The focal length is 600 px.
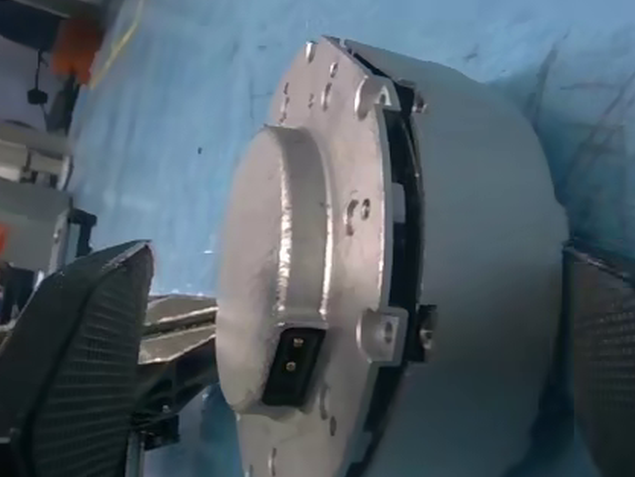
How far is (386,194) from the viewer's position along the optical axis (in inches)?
3.50

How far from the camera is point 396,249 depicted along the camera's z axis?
0.089 metres

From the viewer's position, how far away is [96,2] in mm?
972

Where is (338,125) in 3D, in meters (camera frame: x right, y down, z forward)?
(0.004, -0.020, 0.105)

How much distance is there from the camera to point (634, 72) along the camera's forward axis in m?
0.108

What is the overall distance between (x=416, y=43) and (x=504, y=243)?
9.7cm

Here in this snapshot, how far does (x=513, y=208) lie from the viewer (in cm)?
9.5

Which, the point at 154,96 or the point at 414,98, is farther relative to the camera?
the point at 154,96

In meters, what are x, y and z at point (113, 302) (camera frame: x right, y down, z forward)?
(-0.029, 0.009, 0.085)

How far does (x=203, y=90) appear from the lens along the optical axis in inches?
13.97

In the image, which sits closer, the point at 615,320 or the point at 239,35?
the point at 615,320

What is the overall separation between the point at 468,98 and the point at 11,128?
97.2cm

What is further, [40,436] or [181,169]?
[181,169]

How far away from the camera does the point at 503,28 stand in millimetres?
140

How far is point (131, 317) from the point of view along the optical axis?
3.74 inches

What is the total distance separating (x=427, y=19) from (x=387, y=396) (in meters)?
0.118
